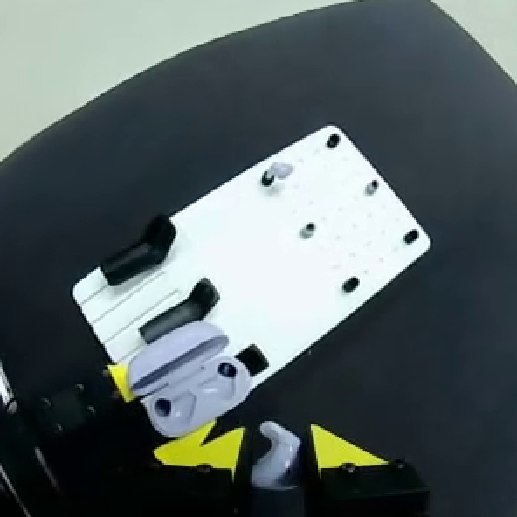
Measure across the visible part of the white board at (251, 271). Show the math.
Real span ≈ 15.6 cm
Edge pixels: (202, 200), (305, 349)
Span in the image = √((305 - 202)² + (349 - 200)²) = 181 px
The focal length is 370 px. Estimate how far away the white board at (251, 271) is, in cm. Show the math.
Distance = focal length · real span / span in the image = 370 · 15.6 / 181 = 31.9 cm
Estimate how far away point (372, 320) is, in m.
0.323
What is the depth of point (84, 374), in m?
0.272
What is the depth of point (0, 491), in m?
0.118
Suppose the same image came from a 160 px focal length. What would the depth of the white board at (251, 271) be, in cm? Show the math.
Distance = focal length · real span / span in the image = 160 · 15.6 / 181 = 13.8 cm
